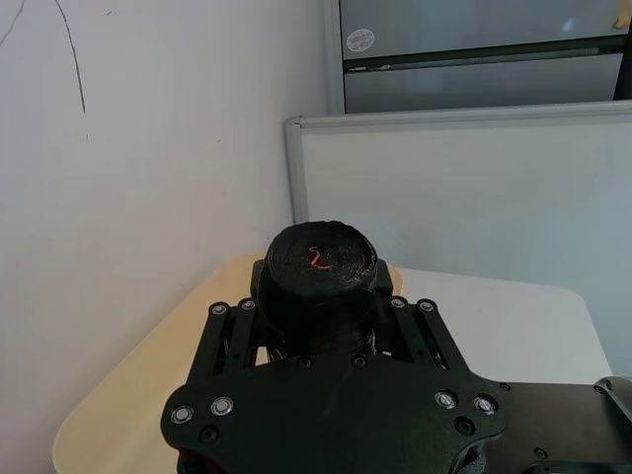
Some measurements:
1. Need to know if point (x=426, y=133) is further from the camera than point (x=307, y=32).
nope
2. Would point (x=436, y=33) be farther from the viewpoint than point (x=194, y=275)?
yep
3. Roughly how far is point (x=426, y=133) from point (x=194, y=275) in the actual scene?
approximately 490 millimeters
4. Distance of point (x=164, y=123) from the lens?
approximately 473 millimeters
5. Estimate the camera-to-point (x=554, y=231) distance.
approximately 742 millimeters
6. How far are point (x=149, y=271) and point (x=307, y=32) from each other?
approximately 680 millimeters
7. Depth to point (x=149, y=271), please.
approximately 475 millimeters
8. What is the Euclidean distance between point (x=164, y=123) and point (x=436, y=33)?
approximately 859 millimeters
